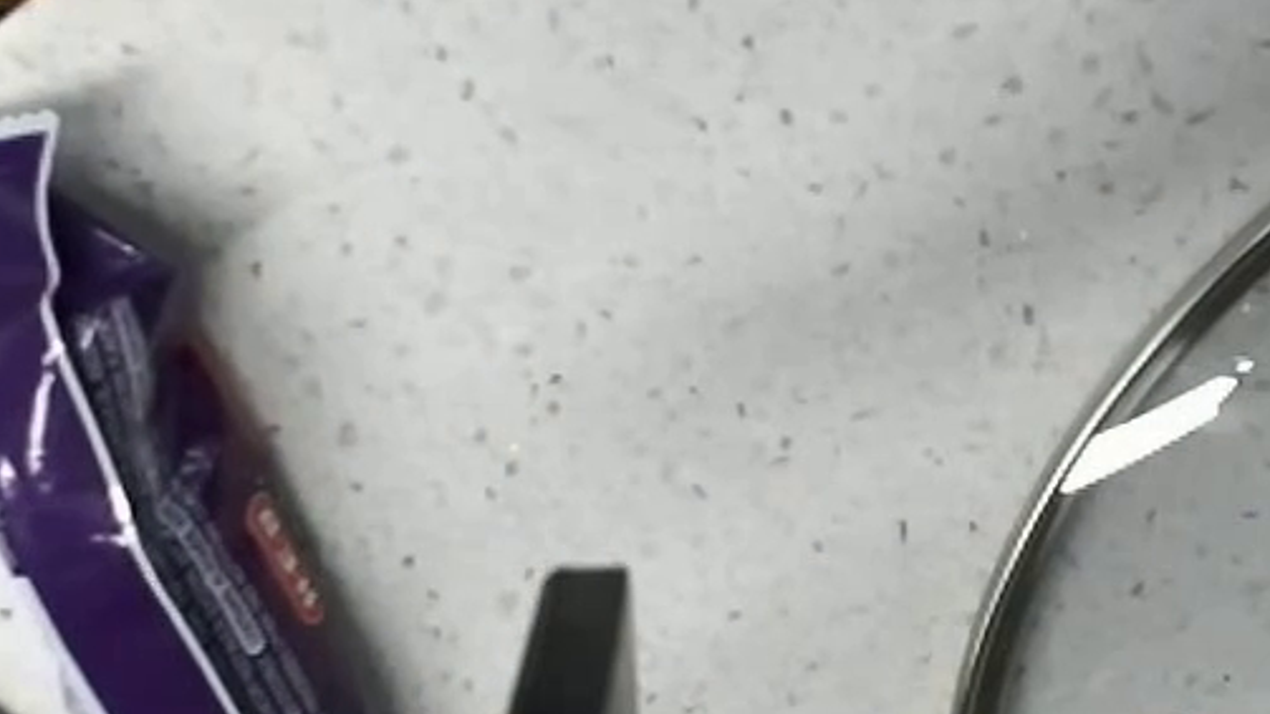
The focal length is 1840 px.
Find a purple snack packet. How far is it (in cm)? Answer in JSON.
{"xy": [66, 377], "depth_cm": 23.3}
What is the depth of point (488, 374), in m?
0.270
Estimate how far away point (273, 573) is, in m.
0.267
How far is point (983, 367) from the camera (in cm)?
27.4
